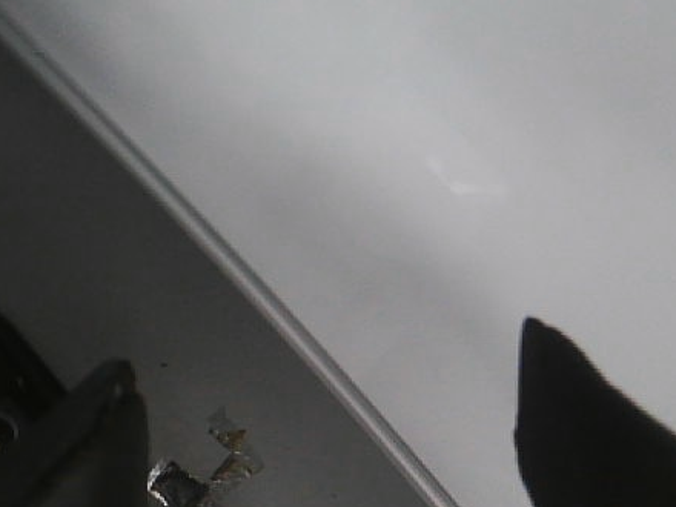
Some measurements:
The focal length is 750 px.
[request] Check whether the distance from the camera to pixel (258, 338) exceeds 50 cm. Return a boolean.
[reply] True
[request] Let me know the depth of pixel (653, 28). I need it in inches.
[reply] 9.7 in.
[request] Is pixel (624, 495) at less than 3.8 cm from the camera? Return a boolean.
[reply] False
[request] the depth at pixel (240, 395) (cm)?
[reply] 108.9 cm.
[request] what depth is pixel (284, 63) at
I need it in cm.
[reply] 34.3 cm.
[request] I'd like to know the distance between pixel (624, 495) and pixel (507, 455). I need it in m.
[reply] 0.303 m.
